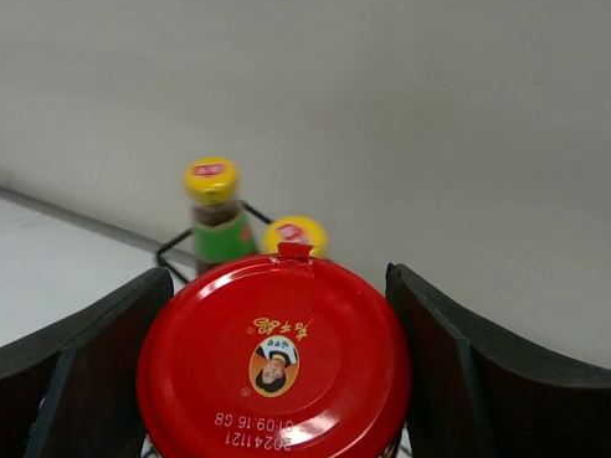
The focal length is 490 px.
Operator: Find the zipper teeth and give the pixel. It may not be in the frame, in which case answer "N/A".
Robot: N/A
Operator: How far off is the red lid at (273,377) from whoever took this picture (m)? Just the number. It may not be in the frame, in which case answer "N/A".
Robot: 0.110
